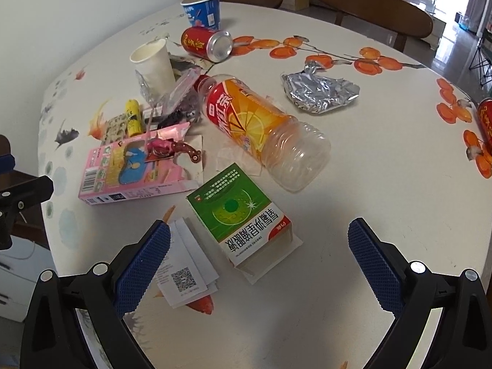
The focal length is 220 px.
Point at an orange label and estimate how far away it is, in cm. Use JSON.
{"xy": [247, 117], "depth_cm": 23.0}
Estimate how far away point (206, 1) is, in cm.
39.3
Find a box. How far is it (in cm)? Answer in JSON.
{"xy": [116, 173], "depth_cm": 24.1}
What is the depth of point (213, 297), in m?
0.182
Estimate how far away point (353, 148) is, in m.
0.267
